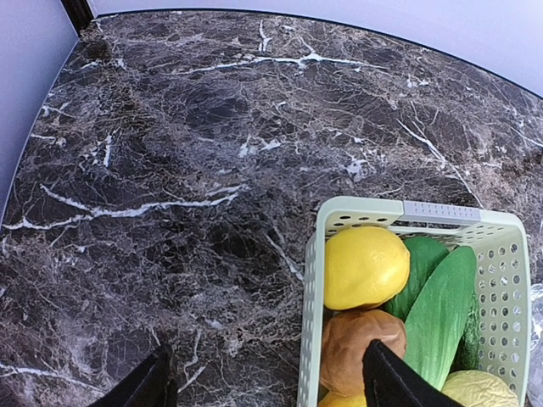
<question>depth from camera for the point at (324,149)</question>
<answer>29.6 cm.</answer>
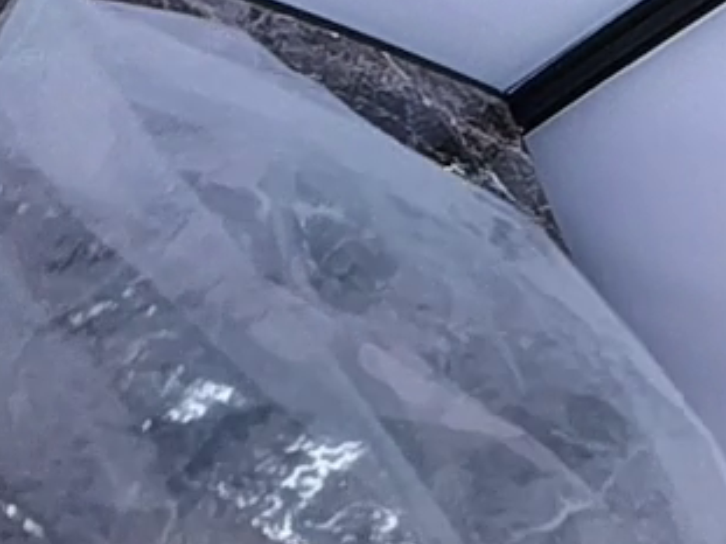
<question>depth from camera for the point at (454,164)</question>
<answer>51.6 cm.</answer>
